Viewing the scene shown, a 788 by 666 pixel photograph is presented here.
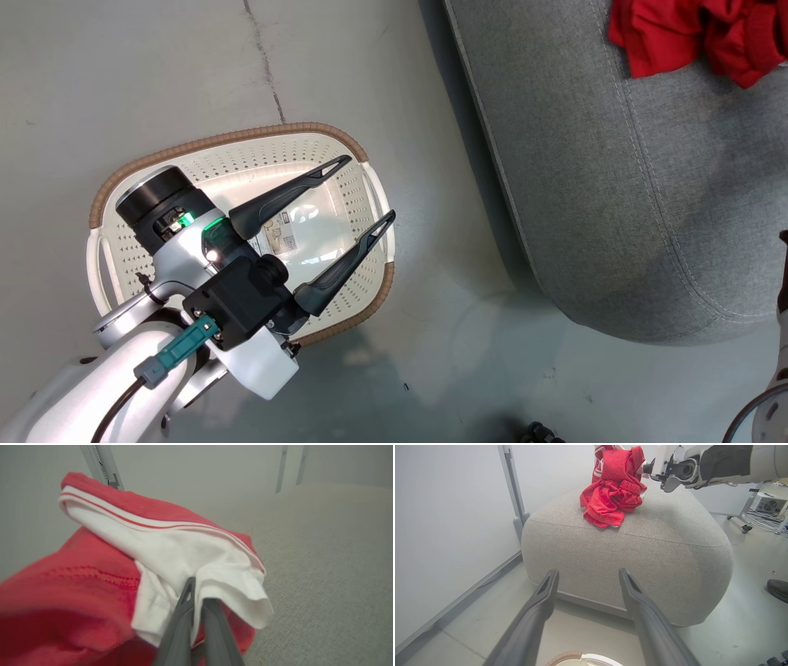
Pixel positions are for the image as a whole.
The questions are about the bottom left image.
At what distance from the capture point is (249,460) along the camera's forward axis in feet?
2.529

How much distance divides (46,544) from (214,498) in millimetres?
667

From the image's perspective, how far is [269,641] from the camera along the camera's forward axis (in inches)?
4.55

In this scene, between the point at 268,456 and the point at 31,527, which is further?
the point at 268,456

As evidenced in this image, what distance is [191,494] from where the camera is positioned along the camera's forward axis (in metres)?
0.655

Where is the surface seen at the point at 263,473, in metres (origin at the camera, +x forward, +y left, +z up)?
(0.899, -0.412, 0.574)

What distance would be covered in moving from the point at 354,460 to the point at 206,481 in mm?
788

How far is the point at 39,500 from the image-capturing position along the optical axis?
0.371 m

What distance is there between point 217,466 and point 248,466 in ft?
0.748

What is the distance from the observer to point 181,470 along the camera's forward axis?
1.902 ft

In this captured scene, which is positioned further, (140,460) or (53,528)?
(140,460)

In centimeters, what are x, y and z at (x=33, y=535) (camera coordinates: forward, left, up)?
(39.1, 44.3, 8.9)

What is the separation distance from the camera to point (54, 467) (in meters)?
0.363

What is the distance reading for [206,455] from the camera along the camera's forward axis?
61.2cm

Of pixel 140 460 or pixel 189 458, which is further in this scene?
pixel 189 458

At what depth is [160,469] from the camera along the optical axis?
1.749 ft

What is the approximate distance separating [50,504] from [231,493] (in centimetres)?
74.8
